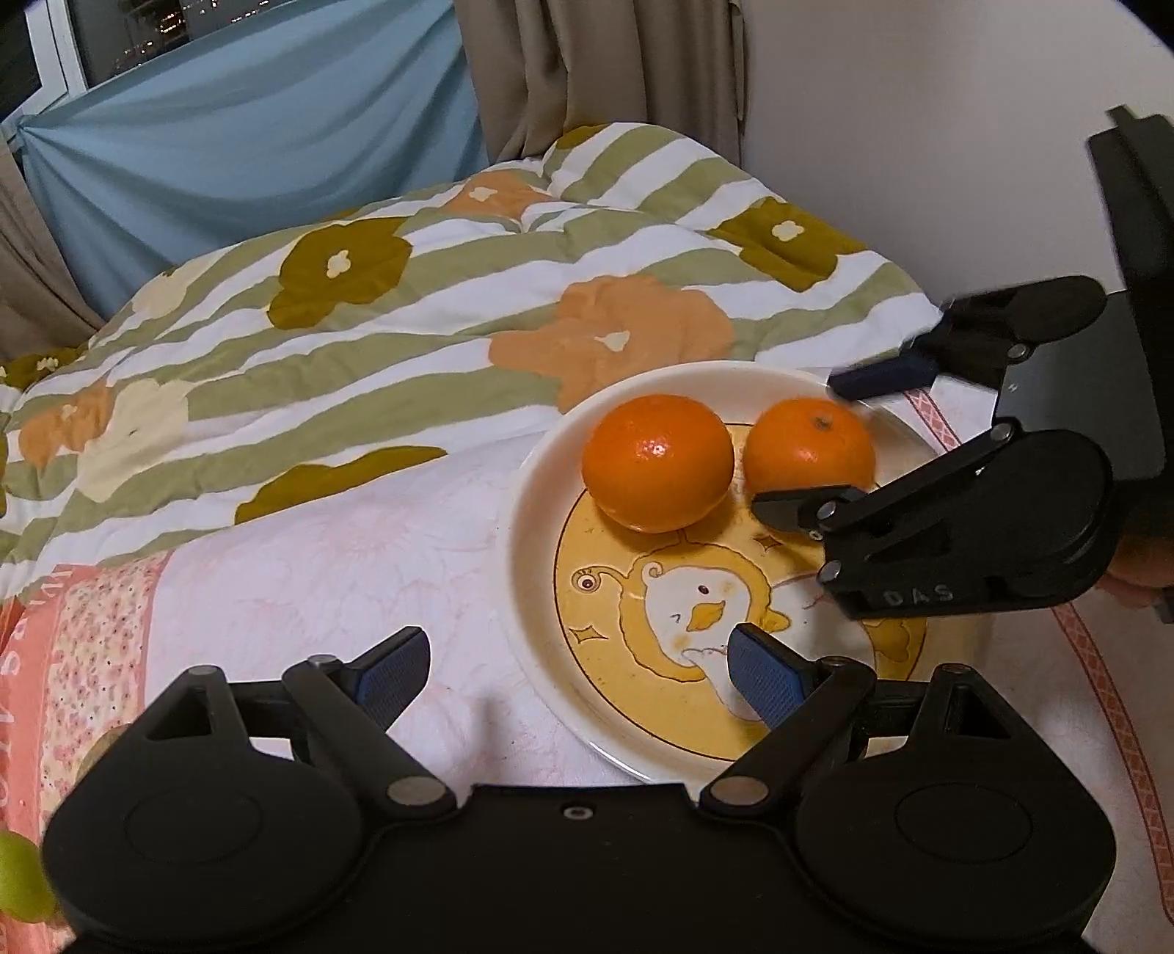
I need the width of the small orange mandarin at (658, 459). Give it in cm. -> Approximately 6 cm.
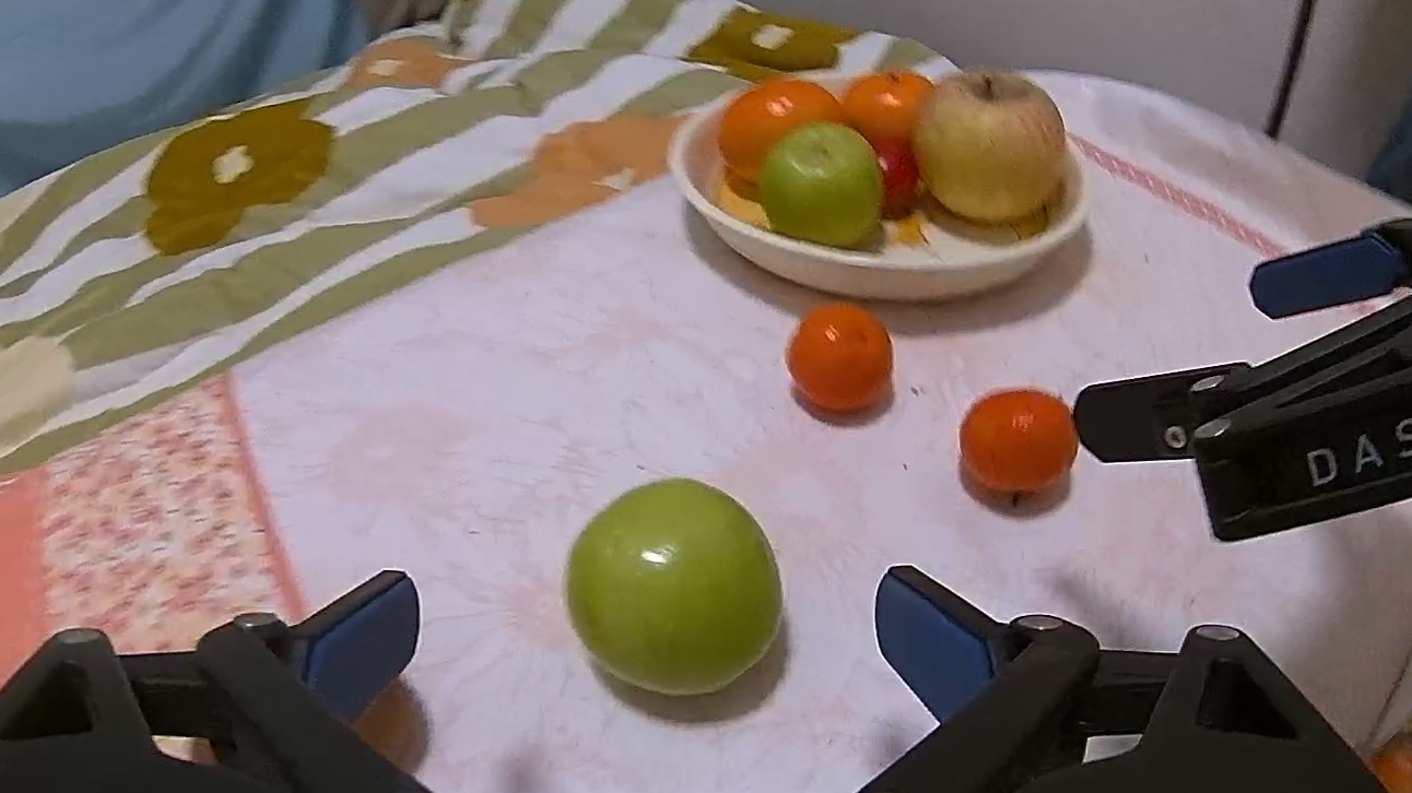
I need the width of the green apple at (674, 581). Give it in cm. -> Approximately 5 cm.
